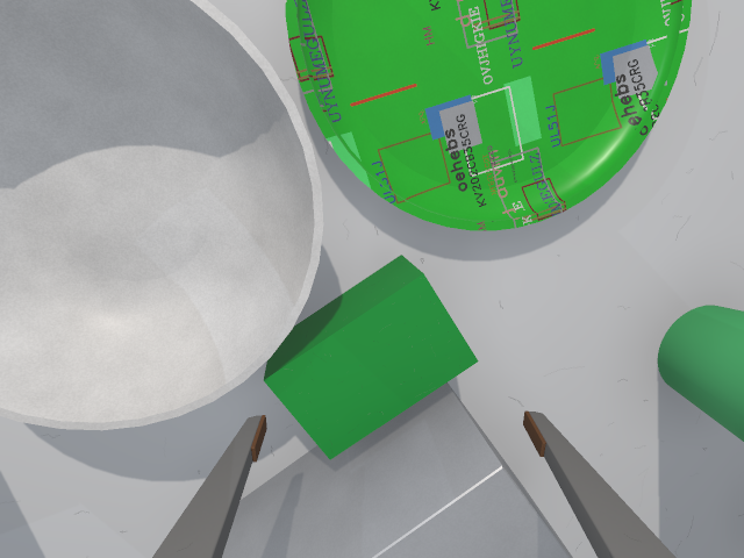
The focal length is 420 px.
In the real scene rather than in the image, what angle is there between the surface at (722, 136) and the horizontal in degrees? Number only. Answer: 0
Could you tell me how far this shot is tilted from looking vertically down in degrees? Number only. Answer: 17
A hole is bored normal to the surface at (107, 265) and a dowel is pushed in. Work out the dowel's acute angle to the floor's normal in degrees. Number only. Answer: 0
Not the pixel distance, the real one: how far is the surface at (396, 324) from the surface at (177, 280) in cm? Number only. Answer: 9
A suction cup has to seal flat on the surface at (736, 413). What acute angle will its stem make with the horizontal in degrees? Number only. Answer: 7
